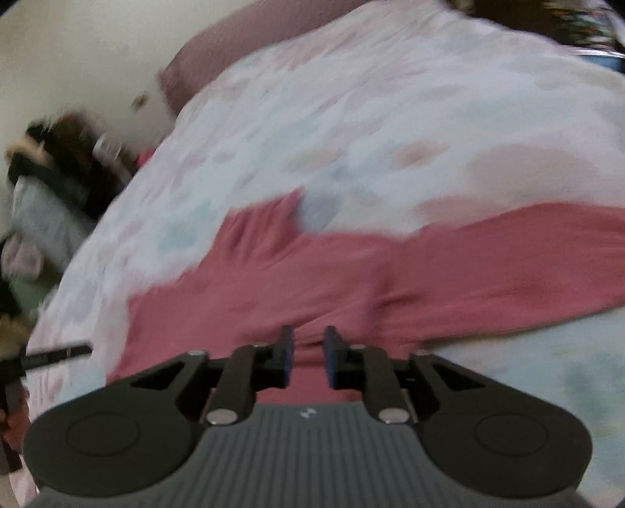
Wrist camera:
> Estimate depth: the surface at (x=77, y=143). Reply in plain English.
The distance from the camera to the surface at (x=77, y=143) is 163.6 cm.
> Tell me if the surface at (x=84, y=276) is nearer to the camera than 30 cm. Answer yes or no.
no
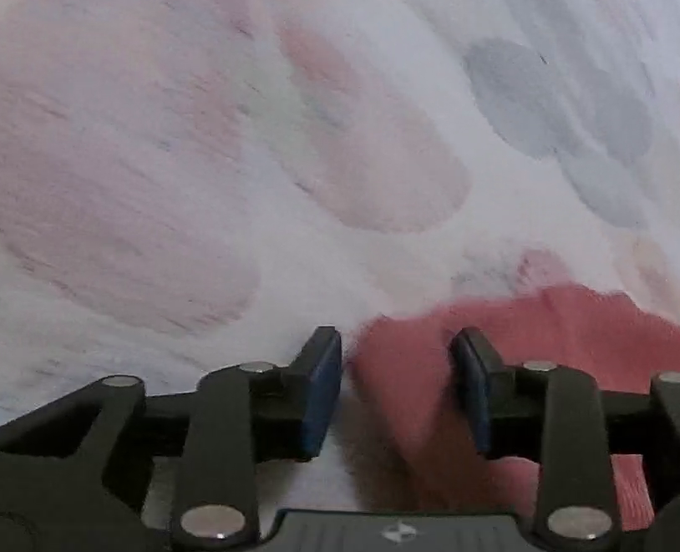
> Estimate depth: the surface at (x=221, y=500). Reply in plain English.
The distance from the camera to the surface at (x=221, y=500) is 7.0 cm.
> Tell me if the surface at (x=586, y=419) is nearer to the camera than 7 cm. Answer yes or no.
no
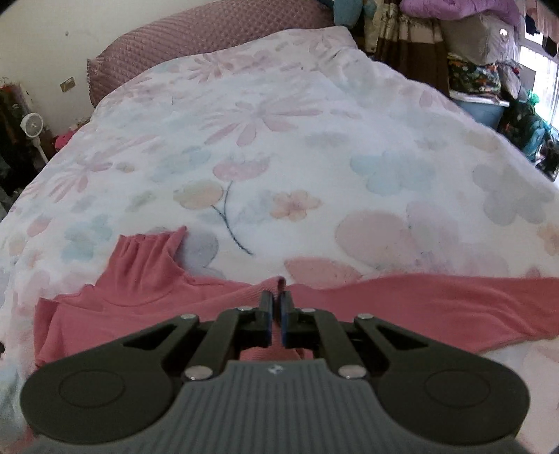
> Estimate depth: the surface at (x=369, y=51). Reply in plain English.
The distance from the camera to the surface at (x=369, y=51) is 133.1 cm.
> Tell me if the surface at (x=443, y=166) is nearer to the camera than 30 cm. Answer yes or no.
no
